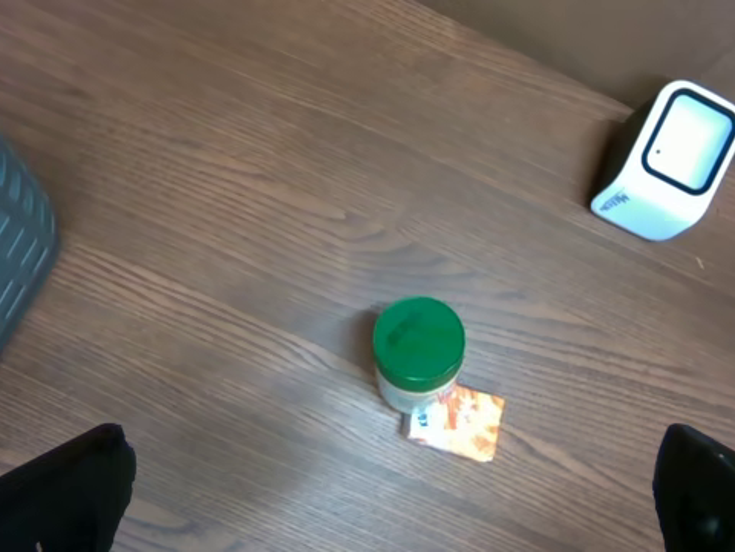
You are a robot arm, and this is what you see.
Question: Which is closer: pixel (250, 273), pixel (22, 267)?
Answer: pixel (22, 267)

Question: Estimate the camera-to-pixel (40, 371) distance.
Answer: 38.9 centimeters

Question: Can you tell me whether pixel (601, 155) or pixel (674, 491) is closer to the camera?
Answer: pixel (674, 491)

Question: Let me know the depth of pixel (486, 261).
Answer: 47.2 centimeters

